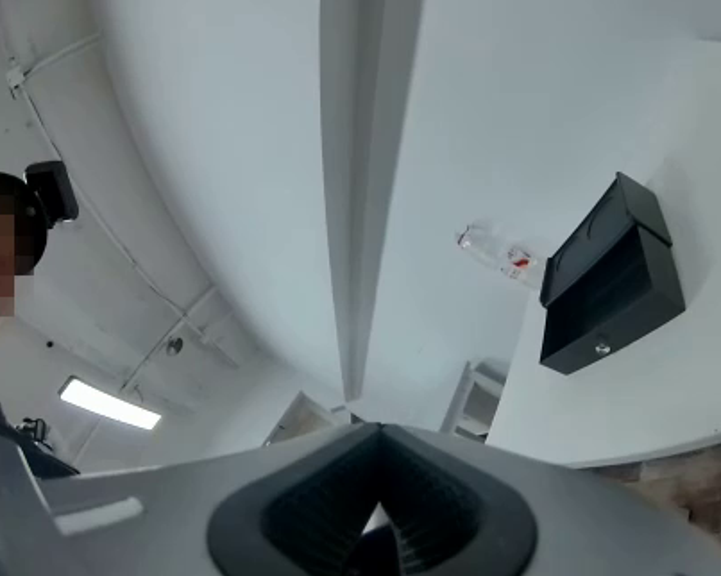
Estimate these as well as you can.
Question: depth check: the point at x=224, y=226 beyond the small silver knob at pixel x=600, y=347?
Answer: Yes.

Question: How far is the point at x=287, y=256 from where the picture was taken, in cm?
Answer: Looking through the camera, the point at x=287, y=256 is about 122.4 centimetres away.

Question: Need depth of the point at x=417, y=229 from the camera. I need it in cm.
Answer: From where the picture was taken, the point at x=417, y=229 is about 89.6 centimetres away.

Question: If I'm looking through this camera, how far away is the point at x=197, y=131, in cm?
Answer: Along the camera's viewing axis, the point at x=197, y=131 is 94.0 centimetres out.

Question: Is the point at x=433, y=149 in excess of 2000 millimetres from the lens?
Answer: No.

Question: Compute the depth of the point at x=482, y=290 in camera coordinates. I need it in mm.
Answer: The range from the camera to the point at x=482, y=290 is 909 millimetres.

